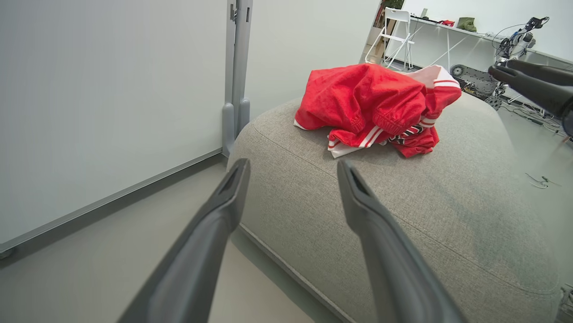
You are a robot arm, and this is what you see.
Order the clothing located at (376, 105) and the grey post located at (236, 76) by distance to the camera: which is closest?
1. the grey post 2. the clothing
Answer: 2
Order point (354, 209) and point (366, 114) by distance to the camera: which is closest?
1. point (366, 114) 2. point (354, 209)
Answer: 2
Order point (78, 60) and point (468, 215) by distance to the camera: which is closest?
1. point (78, 60) 2. point (468, 215)
Answer: 2
Order point (228, 285) and point (330, 242) by distance to the camera: which is closest?
1. point (228, 285) 2. point (330, 242)
Answer: 2
For the log: distance between the clothing located at (376, 105) and point (354, 209)?
1. 57 cm 2. 26 cm
Answer: 2
Camera distance of the seat located at (425, 202)?
1. 30 cm 2. 56 cm
Answer: 1
